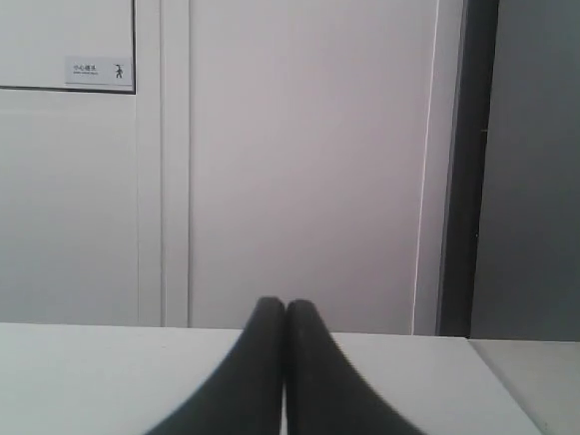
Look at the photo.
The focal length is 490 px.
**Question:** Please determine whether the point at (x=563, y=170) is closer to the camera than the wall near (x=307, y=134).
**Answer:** Yes.

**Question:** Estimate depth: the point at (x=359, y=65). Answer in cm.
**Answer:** Looks like 100.4 cm.

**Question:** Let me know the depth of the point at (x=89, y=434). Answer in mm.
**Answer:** Depth: 500 mm.

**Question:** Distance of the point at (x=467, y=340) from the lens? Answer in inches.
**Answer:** I'd estimate 28.8 in.

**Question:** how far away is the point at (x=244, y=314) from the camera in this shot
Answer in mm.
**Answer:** It's roughly 1092 mm from the lens.

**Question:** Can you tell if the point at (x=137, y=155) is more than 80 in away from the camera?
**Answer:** No.

